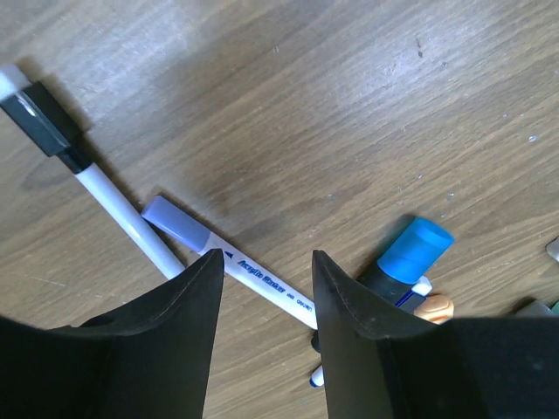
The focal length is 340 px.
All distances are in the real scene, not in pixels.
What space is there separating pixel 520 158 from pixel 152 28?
17.6 cm

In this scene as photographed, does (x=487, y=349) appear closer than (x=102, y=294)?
Yes

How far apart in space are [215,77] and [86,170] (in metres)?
0.06

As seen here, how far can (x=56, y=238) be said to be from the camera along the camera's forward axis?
0.524 ft

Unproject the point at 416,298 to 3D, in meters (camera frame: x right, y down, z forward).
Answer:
(0.078, 0.050, 0.198)

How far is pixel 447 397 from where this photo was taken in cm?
3.3

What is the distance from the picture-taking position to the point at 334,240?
182 millimetres

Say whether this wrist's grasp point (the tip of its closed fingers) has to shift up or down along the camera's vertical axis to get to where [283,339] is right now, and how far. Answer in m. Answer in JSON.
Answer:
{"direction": "down", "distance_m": 0.062}

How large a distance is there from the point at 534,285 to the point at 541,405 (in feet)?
0.81

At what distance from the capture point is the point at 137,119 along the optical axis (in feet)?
0.45

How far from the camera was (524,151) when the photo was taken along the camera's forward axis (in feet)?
0.55

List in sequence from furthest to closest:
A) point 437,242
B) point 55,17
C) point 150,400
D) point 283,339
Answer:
point 283,339
point 437,242
point 55,17
point 150,400

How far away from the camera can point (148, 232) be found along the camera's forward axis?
0.515ft

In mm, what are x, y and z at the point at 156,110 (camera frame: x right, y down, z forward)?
(-50, -41, 135)

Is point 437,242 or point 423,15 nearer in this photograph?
point 423,15

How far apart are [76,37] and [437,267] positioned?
20.8 cm

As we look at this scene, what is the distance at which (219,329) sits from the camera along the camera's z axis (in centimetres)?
20.8

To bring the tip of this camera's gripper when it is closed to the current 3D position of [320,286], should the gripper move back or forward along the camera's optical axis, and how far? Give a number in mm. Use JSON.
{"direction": "back", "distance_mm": 39}

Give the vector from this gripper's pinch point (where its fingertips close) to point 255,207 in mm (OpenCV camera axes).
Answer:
(-6, -22, 15)

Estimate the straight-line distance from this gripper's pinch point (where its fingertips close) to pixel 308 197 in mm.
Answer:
37

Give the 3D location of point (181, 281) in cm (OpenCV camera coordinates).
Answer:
(-3.1, 2.1, 10.5)

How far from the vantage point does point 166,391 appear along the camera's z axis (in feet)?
0.25

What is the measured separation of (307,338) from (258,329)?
3.4 centimetres

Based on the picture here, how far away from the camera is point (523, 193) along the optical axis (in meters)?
0.18

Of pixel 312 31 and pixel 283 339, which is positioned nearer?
pixel 312 31

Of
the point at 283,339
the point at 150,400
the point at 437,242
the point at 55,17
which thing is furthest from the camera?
the point at 283,339

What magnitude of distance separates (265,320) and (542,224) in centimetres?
17.2
